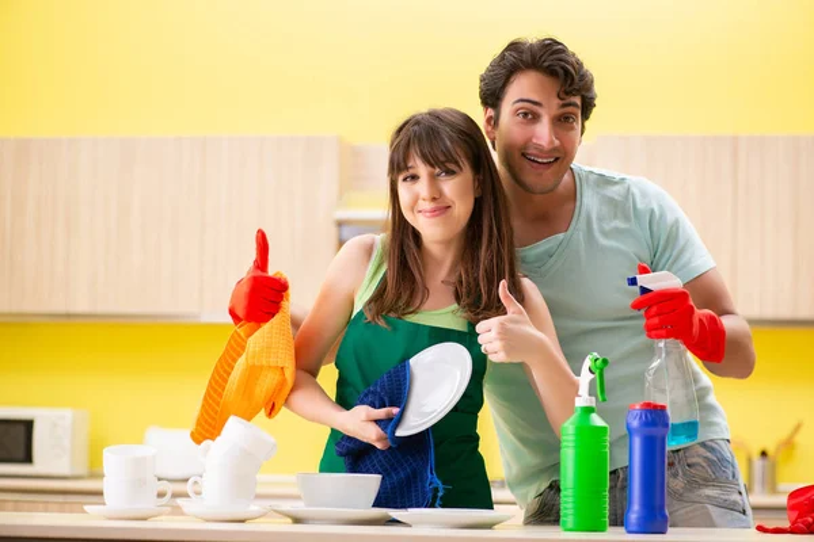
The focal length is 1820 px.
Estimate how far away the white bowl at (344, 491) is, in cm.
290.5
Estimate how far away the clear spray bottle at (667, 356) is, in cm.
315.9
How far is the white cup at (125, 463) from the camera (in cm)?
287.4
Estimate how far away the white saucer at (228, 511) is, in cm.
285.3
